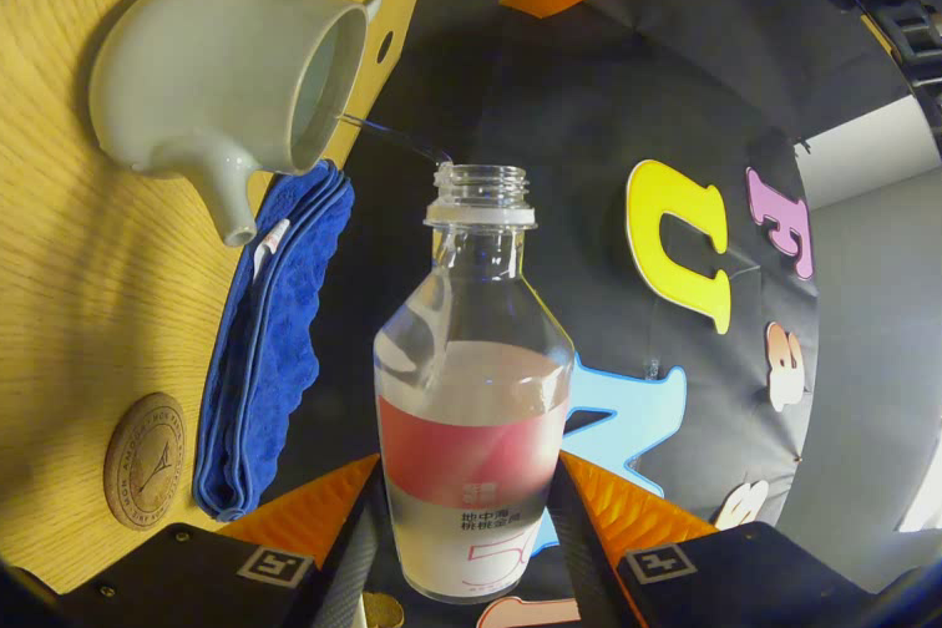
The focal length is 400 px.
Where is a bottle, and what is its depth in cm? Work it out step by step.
Location: (470, 345)
Edges: (375, 380), (568, 388)
Span in the image = √((568 − 375)² + (388 − 380)²) = 193 px
Physical span ≈ 4.8 cm
Depth = focal length × physical span ÷ span in the image = 400 × 4.8 ÷ 193 = 9.9 cm
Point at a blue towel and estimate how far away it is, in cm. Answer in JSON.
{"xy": [266, 364], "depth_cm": 24.5}
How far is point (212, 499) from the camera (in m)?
0.184
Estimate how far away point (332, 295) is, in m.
0.478
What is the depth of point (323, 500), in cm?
9.6
